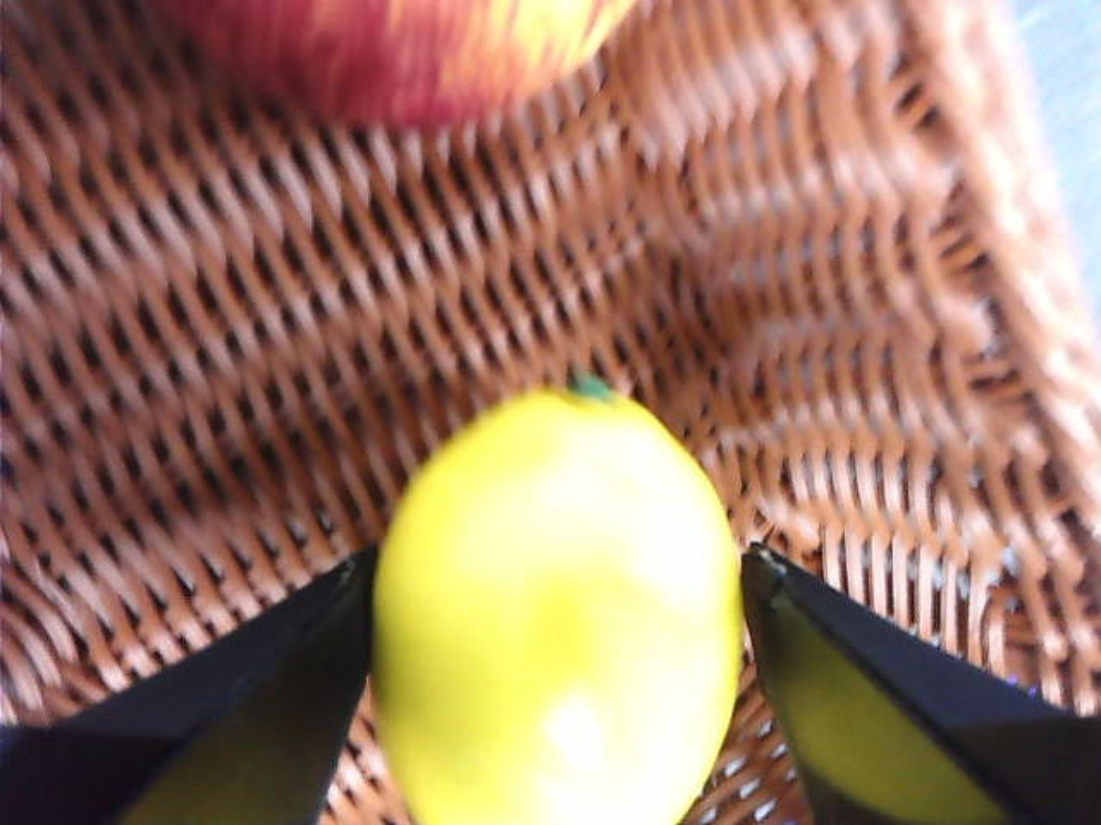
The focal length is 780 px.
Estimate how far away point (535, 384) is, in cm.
15.2
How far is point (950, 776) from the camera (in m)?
0.08
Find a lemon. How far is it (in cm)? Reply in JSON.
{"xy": [559, 609], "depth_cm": 10.5}
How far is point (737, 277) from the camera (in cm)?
14.5
